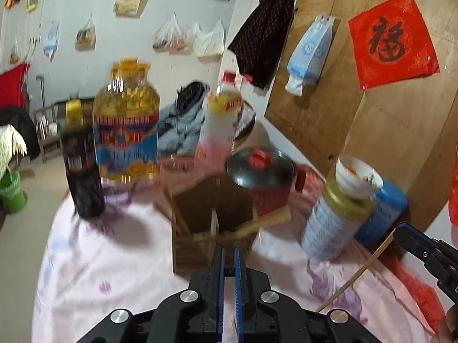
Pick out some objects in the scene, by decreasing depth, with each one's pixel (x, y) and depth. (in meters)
pink white plastic bottle: [222, 107], 0.502 m
blue can: [389, 201], 0.473 m
metal can: [325, 234], 0.466 m
cooking oil bottle: [126, 110], 0.417 m
wooden utensil box: [232, 204], 0.393 m
white bowl: [355, 178], 0.385 m

